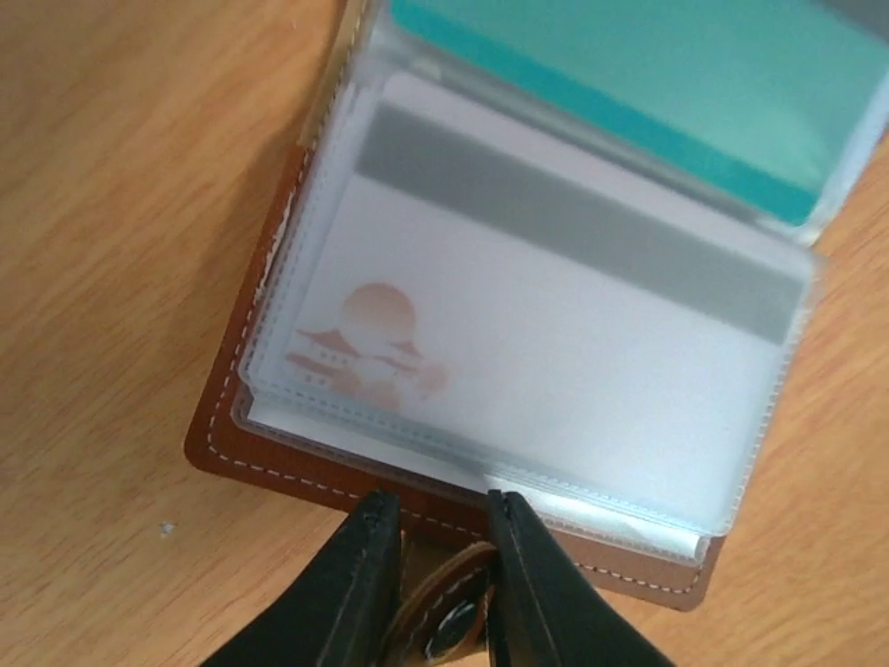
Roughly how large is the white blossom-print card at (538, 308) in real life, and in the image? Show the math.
Physical span ~ 9.2 cm
Edge pixels: (301, 222), (771, 392)
Span in pixels = sqrt((771 - 301)**2 + (392 - 222)**2) = 500 px
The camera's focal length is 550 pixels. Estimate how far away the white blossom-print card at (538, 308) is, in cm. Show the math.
Distance = focal length * physical span / span in pixels = 550 * 9.2 / 500 = 10.1 cm
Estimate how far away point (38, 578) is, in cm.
11.2
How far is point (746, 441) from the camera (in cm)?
10.3
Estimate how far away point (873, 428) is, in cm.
12.7
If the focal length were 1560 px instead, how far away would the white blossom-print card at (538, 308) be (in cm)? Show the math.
Distance = focal length * physical span / span in pixels = 1560 * 9.2 / 500 = 28.7 cm
